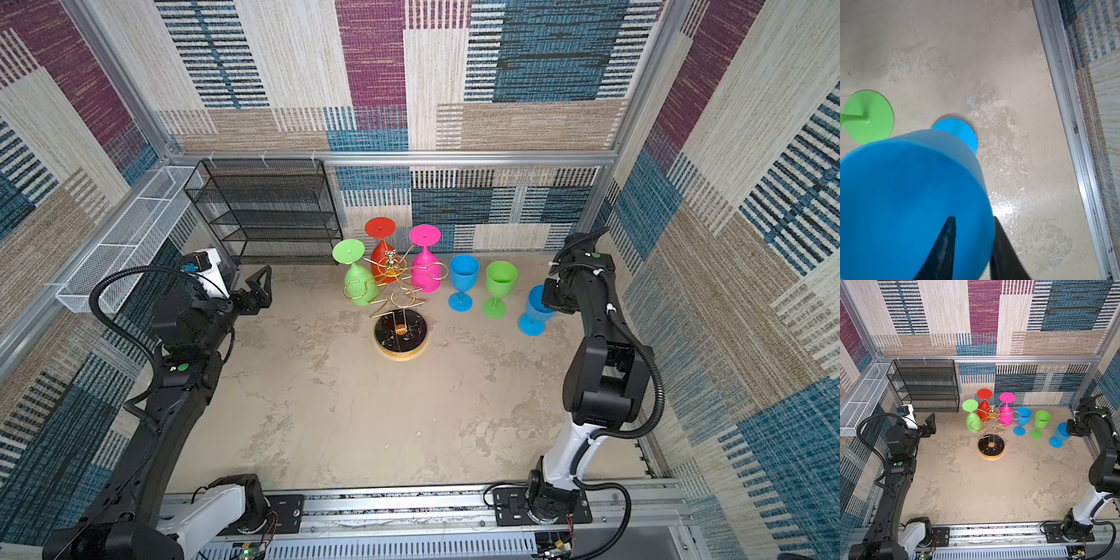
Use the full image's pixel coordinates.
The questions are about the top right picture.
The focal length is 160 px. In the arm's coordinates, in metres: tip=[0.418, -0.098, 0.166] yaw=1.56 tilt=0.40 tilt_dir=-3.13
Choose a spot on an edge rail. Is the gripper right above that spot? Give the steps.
Edge rail: at (1073, 121)
Where the gripper would land: (971, 166)
Offset right in the image ≈ 0.186 m
Offset up in the image ≈ 0.065 m
Image right, in the arm's axes = (cos(yaw), sin(yaw)) = (cos(1.56), sin(1.56)) = (0.011, 1.000)
Image up, in the arm's axes = (-sin(yaw), cos(yaw)) = (-1.000, 0.011)
Move = offset right × image right + offset up × image up = 0.186 × (0.011, 1.000) + 0.065 × (-1.000, 0.011) = (-0.063, 0.187) m
Goal = tip + move = (0.418, -0.098) + (-0.063, 0.187) = (0.355, 0.089) m
Distance to move = √((-0.063)² + 0.187²) = 0.197 m
Lined up (within 0.02 m)? 0.197 ≥ 0.02, so no
